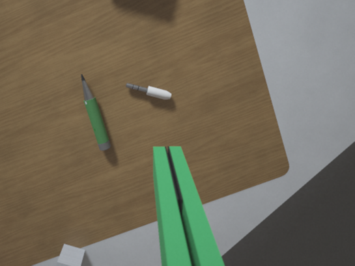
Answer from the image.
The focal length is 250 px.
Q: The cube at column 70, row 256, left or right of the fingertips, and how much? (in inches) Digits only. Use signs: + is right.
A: -4.8
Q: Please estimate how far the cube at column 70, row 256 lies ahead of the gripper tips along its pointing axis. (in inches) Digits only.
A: 7.4
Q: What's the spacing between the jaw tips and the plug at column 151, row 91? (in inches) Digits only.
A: 8.1
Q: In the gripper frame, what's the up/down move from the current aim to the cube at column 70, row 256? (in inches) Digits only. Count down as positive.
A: 10.4
